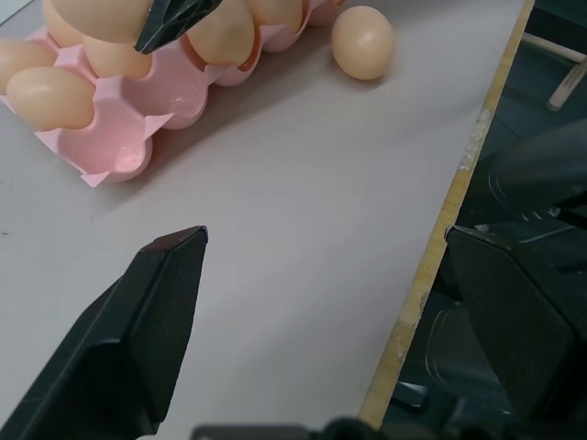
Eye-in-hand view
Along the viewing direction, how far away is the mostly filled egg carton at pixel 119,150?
It's about 8.3 inches away.
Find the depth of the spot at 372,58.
About 8.6 inches.
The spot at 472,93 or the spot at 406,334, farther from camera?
It would be the spot at 472,93.
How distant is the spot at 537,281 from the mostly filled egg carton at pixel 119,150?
Roughly 8.4 inches.
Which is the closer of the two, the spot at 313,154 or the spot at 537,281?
The spot at 537,281 is closest.
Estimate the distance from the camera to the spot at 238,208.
Estimated at 7.9 inches.
